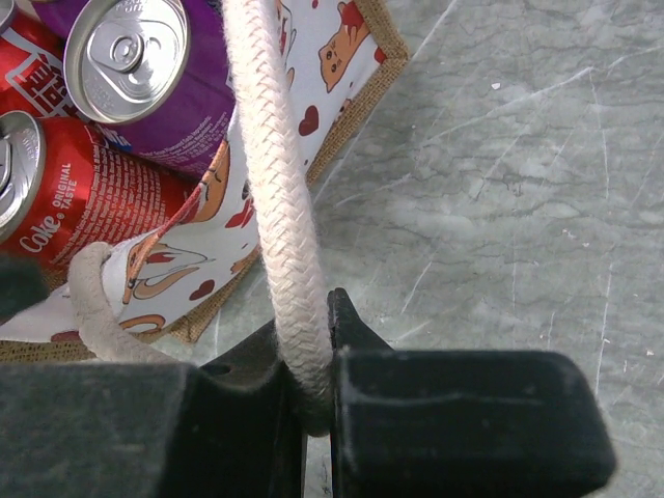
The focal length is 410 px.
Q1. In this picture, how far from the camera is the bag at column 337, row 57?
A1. I'd estimate 7.5 in.

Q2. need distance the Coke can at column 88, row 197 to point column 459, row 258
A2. Straight line: 6.7 in.

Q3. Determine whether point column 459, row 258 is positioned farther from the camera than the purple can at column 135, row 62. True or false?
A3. true

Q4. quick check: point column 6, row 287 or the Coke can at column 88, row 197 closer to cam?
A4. Point column 6, row 287 is in front.

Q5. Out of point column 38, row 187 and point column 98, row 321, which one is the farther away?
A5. Point column 38, row 187 is more distant.

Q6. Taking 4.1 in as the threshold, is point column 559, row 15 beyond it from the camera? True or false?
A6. true

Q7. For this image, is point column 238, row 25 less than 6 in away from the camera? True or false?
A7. true

